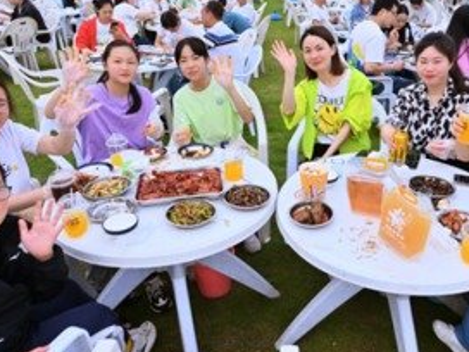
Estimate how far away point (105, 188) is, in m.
2.746
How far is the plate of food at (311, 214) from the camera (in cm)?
248.0
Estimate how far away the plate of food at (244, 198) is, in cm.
264.6
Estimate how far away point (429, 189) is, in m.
2.764
